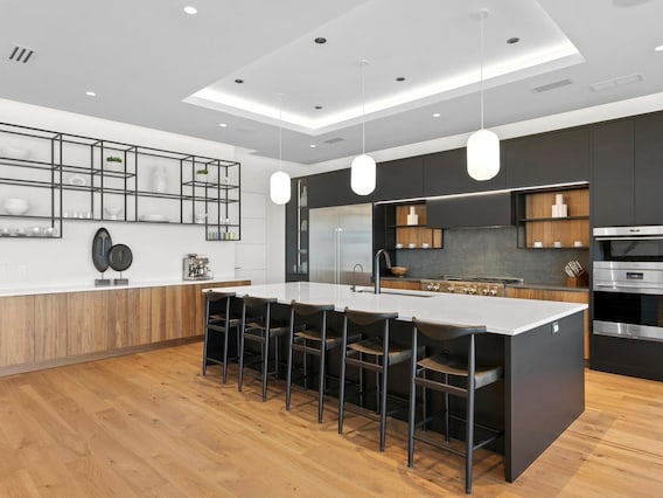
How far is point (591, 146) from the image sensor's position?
4479 mm

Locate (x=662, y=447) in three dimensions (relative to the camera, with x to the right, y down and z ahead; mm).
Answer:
(2074, 1240, 2706)

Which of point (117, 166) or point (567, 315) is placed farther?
point (117, 166)

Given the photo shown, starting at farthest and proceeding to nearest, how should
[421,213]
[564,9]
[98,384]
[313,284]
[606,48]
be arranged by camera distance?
[421,213] > [313,284] > [98,384] > [606,48] > [564,9]

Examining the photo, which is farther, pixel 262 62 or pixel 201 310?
pixel 201 310

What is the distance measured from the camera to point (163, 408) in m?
3.45

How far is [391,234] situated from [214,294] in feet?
11.3

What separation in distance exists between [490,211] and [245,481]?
168 inches

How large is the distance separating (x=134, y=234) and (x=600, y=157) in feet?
18.2

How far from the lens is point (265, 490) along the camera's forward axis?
2.26 m

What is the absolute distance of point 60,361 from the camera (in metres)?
4.78

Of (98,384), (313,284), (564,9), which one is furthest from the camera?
(313,284)

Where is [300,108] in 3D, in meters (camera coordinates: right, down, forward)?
(-0.38, -1.75, 5.42)

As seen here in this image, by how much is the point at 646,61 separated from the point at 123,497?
473 cm

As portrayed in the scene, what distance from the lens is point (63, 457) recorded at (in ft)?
8.67

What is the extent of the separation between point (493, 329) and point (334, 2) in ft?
7.18

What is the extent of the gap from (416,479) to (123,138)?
5.32 metres

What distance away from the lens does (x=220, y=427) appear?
10.1 feet

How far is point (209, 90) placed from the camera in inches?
189

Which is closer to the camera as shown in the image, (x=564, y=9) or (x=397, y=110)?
(x=564, y=9)

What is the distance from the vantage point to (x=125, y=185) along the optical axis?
563 cm

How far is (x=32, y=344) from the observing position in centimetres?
445

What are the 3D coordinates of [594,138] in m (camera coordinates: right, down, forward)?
(2.71, -1.13, 4.45)
